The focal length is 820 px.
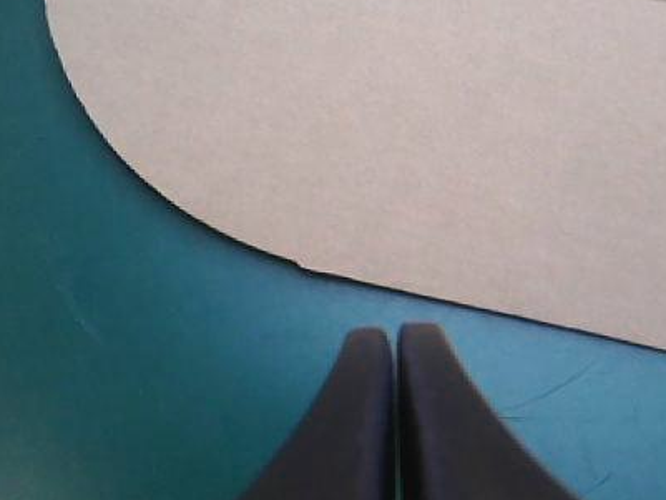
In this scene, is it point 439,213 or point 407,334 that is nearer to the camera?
point 407,334

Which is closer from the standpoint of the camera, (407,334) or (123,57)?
(407,334)

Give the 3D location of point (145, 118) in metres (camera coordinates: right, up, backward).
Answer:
(-0.048, 0.034, -0.214)

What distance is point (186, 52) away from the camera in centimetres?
21.8

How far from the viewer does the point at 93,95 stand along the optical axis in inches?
8.46

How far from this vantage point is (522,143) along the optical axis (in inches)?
8.42

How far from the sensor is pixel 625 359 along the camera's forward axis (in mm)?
205

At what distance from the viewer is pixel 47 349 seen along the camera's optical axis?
20.3 cm

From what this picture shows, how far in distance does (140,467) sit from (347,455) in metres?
0.125

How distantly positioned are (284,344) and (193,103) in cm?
6.7

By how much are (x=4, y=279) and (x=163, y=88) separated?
0.200 ft

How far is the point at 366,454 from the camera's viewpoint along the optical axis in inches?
3.35

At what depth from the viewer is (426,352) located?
107mm

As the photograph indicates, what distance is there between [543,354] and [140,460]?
99 mm

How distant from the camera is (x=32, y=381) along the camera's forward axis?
0.202 m

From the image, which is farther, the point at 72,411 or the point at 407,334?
the point at 72,411

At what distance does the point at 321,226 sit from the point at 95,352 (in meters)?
0.061

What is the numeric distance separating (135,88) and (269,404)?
0.289 ft

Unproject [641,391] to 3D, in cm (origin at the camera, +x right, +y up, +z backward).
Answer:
(7.6, -3.5, -20.4)

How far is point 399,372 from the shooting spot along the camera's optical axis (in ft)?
0.339

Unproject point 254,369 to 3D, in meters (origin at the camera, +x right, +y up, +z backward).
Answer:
(-0.019, -0.028, -0.203)
